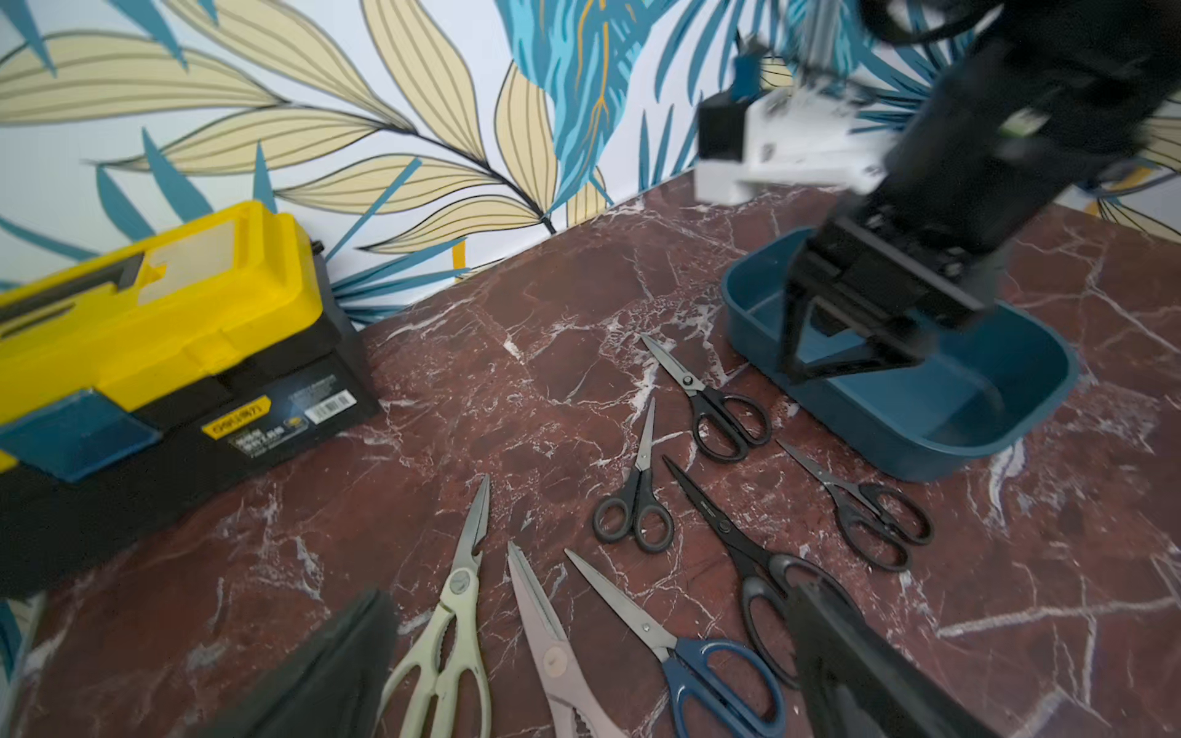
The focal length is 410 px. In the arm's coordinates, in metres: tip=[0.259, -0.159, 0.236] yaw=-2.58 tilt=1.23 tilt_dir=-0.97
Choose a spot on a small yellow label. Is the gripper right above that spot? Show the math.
Small yellow label: at (238, 422)
Spot straight below the gripper: (631, 714)
Gap right in the picture: about -0.334 m
Gap up in the picture: about 0.191 m
Picture right, in the arm's axes = (cos(yaw), sin(yaw)) = (cos(-2.58), sin(-2.58)) = (-0.846, -0.533)
Picture up, in the arm's axes = (-sin(yaw), cos(yaw)) = (0.533, -0.846)
Move = gap right * picture right + gap up * picture up = -0.334 * (-0.846, -0.533) + 0.191 * (0.533, -0.846) = (0.384, 0.016) m
Target = tip + move = (0.259, -0.159) + (0.384, 0.016) = (0.643, -0.143) m
Length of the move = sqrt(0.384^2 + 0.016^2) = 0.384 m
Lined up (within 0.02 m)? 0.384 >= 0.02, so no
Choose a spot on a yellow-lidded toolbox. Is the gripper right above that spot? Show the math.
Yellow-lidded toolbox: at (192, 358)
Spot straight below the gripper: (631, 714)
Gap right in the picture: about -0.311 m
Gap up in the picture: about 0.191 m
Picture right, in the arm's axes = (cos(yaw), sin(yaw)) = (cos(-2.58), sin(-2.58)) = (-0.846, -0.533)
Picture up, in the arm's axes = (-sin(yaw), cos(yaw)) = (0.533, -0.846)
Move = gap right * picture right + gap up * picture up = -0.311 * (-0.846, -0.533) + 0.191 * (0.533, -0.846) = (0.365, 0.004) m
Target = tip + move = (0.259, -0.159) + (0.365, 0.004) = (0.624, -0.155) m
Length of the move = sqrt(0.365^2 + 0.004^2) = 0.365 m
Lined up (within 0.02 m)? 0.365 >= 0.02, so no
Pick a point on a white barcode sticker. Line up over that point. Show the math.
White barcode sticker: at (330, 407)
Spot straight below the gripper: (631, 714)
Gap right in the picture: about -0.279 m
Gap up in the picture: about 0.225 m
Picture right, in the arm's axes = (cos(yaw), sin(yaw)) = (cos(-2.58), sin(-2.58)) = (-0.846, -0.533)
Picture up, in the arm's axes = (-sin(yaw), cos(yaw)) = (0.533, -0.846)
Move = gap right * picture right + gap up * picture up = -0.279 * (-0.846, -0.533) + 0.225 * (0.533, -0.846) = (0.356, -0.042) m
Target = tip + move = (0.259, -0.159) + (0.356, -0.042) = (0.615, -0.201) m
Length of the move = sqrt(0.356^2 + (-0.042)^2) = 0.358 m
Lined up before the move (within 0.02 m)? 0.358 >= 0.02, so no
